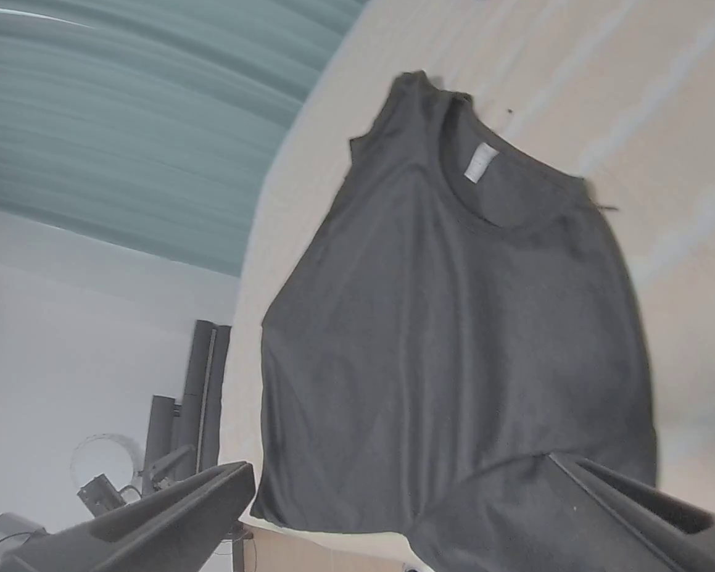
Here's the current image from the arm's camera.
Depth-wise, of the point at (303, 261) and the point at (557, 175), the nearer is the point at (557, 175).
The z-distance from the camera to the point at (192, 124) is 159.5 cm.
The range offset of the point at (197, 276) beyond the point at (243, 428) is 186.7 cm.
The point at (367, 88) appears at a camera distance of 56.9 cm.
The point at (243, 428) and the point at (303, 261) sit about 43.8 cm from each other.
The distance of the point at (557, 175) from the point at (367, 88) is about 51.5 cm.
The point at (495, 545) sits 13.1 cm from the camera.
A straight line from the point at (197, 276) to the point at (495, 545) would be 283.1 cm long.
